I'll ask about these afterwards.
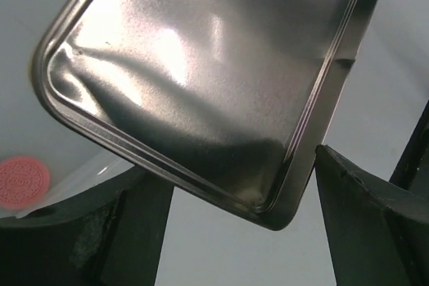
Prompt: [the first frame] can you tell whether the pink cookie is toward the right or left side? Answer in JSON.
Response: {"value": "left"}

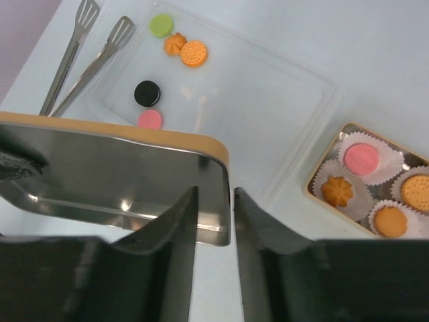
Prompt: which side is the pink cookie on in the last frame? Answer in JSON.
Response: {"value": "right"}

